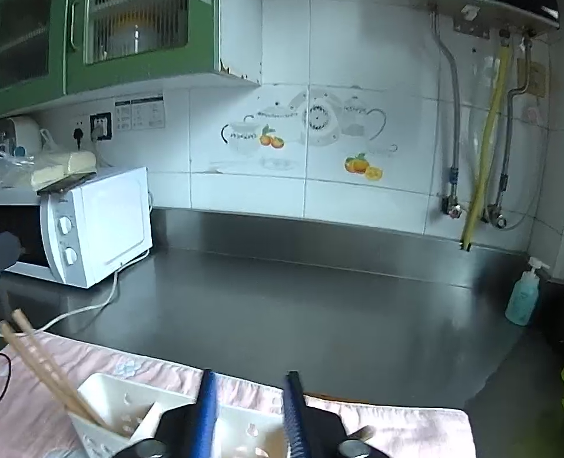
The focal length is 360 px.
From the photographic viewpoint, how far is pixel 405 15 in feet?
2.55

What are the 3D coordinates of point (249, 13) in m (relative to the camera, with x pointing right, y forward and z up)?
(-0.061, 0.755, 0.519)

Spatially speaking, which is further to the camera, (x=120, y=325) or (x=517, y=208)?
(x=517, y=208)

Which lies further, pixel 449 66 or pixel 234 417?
pixel 449 66

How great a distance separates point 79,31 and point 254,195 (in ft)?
2.07

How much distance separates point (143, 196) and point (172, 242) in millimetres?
183

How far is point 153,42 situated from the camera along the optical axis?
739 millimetres

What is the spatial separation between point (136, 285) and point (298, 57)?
70.8cm

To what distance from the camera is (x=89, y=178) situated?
77.1cm

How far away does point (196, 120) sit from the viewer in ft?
3.19

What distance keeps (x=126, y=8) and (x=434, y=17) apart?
28.31 inches

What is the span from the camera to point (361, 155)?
0.92 meters

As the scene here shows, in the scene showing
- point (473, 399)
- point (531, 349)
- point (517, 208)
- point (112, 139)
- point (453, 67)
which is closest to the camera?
point (473, 399)

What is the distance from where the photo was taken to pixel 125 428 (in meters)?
0.29

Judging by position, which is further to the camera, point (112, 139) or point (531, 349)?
point (112, 139)

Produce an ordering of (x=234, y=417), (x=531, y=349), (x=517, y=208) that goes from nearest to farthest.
(x=234, y=417)
(x=531, y=349)
(x=517, y=208)

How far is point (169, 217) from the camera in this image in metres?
1.06

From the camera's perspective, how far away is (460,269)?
91.5 centimetres

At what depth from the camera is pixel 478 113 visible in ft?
2.64

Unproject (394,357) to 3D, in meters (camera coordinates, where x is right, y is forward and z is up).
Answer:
(0.206, 0.599, -0.222)

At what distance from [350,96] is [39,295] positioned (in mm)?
921

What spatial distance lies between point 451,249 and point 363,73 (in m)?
0.51

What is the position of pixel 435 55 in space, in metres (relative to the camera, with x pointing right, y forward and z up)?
(0.394, 0.794, 0.455)
